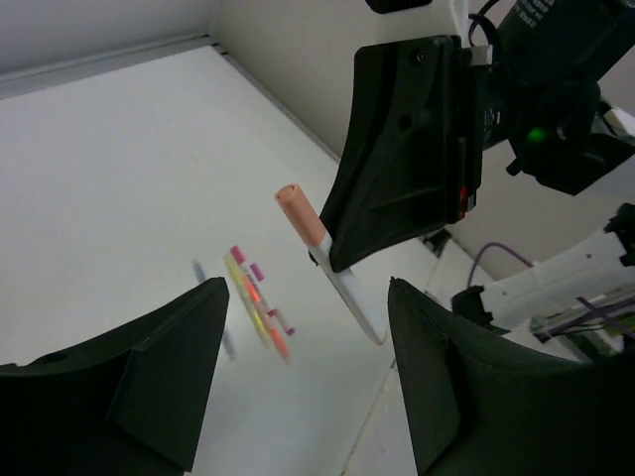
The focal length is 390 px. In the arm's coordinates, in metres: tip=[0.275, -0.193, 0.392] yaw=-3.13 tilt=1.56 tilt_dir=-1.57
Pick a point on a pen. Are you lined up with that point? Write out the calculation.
Pen: at (319, 256)
Spot straight below the gripper: (145, 457)
Error right in the image ≈ 0.018 m
Error up in the image ≈ 0.034 m
Image right, in the arm's axes = (cos(yaw), sin(yaw)) = (cos(-3.13), sin(-3.13)) = (-1.000, -0.012)
Image up, in the arm's axes = (-sin(yaw), cos(yaw)) = (0.012, -1.000)
Move = error right * image right + error up * image up = 0.018 * (-1.000, -0.012) + 0.034 * (0.012, -1.000) = (-0.018, -0.034) m
New position = tip + move = (0.275, -0.193) + (-0.018, -0.034) = (0.257, -0.227) m
Length of the move = sqrt((-0.018)^2 + (-0.034)^2) = 0.038 m
Lined up (within 0.02 m)? 0.038 >= 0.02, so no
